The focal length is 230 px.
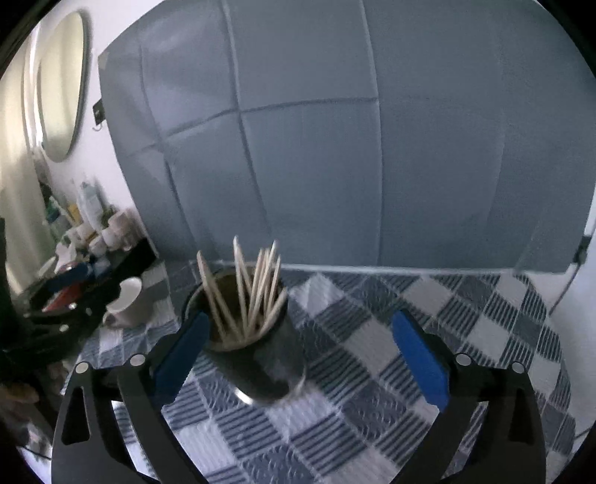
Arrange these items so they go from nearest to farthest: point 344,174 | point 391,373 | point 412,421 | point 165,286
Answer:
point 412,421
point 391,373
point 344,174
point 165,286

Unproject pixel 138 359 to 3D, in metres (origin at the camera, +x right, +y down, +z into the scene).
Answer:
(-0.060, 0.042, 0.063)

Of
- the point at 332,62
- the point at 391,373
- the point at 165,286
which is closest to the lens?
the point at 332,62

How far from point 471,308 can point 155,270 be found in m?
0.747

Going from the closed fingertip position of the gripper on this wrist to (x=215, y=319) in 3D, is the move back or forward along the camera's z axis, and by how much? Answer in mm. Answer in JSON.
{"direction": "forward", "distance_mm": 98}

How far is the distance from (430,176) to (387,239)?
0.137m

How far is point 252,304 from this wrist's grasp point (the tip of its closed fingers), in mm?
124

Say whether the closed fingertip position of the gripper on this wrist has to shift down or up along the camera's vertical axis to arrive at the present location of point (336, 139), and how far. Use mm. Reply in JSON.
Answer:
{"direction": "up", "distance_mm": 194}

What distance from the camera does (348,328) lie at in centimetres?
34.7

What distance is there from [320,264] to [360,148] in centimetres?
24.5

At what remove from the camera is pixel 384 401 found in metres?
0.238

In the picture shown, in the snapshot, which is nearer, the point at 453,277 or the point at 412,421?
the point at 412,421

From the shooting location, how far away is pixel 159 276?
0.516m

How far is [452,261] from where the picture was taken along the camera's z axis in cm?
37.7

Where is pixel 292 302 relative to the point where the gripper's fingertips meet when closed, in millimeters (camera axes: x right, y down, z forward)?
(-11, 63, 281)

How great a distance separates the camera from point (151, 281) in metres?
0.506

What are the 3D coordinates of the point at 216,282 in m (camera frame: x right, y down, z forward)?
(-0.090, 0.038, 0.242)

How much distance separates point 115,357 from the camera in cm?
31.5

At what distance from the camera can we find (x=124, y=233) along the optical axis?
49.6 centimetres

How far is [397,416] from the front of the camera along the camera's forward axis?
21.5 cm

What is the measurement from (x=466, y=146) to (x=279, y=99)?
0.289m

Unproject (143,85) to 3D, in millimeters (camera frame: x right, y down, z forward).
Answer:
(-309, -326, 291)

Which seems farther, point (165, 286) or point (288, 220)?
point (165, 286)

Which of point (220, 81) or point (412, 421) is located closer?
point (412, 421)

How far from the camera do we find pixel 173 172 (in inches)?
16.00

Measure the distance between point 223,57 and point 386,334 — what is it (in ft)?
1.672
